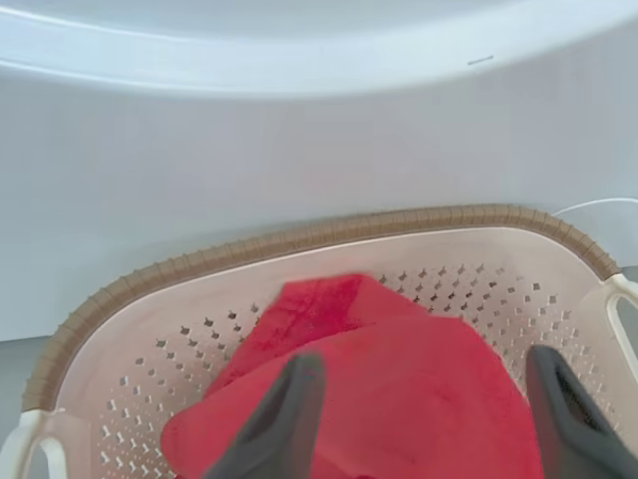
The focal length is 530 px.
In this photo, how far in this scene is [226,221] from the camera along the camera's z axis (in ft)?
0.814

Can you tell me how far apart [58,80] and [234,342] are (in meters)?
0.155

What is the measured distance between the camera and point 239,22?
0.177 metres

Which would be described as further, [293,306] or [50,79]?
[293,306]

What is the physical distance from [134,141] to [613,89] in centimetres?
18.0

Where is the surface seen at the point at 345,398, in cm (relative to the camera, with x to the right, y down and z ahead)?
(0.9, 5.4, 17.7)

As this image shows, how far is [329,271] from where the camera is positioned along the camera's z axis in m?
0.266

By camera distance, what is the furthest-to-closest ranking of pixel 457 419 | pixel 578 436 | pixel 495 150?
pixel 495 150, pixel 457 419, pixel 578 436

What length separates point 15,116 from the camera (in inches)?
7.17

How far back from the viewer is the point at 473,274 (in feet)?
0.934

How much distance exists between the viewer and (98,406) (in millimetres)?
243

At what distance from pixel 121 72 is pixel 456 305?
0.691 feet

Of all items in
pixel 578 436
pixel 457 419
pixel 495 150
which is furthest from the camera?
pixel 495 150

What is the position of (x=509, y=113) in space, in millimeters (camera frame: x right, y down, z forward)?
(75, -51, 201)

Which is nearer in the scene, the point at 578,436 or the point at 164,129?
the point at 578,436

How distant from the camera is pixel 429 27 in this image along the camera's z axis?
0.179m

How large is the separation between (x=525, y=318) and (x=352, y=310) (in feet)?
0.370

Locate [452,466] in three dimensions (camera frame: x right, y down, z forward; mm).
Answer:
(40, 70, 153)

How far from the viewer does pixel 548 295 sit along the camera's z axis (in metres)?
0.276

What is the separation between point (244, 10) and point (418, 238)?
0.131 m

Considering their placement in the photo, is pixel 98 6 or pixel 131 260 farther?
pixel 131 260

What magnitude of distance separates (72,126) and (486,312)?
0.229 m

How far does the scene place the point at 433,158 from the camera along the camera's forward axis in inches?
8.77
